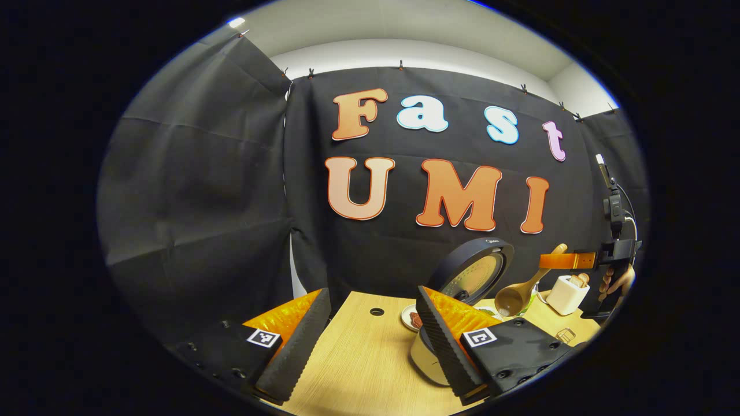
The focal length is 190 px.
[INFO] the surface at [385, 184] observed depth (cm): 79
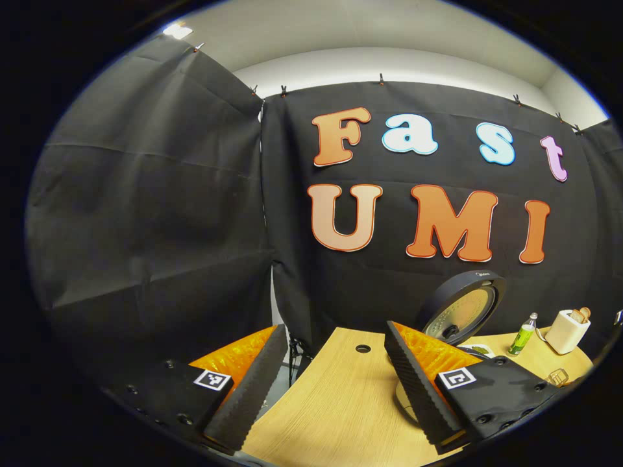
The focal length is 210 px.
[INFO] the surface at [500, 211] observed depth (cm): 57
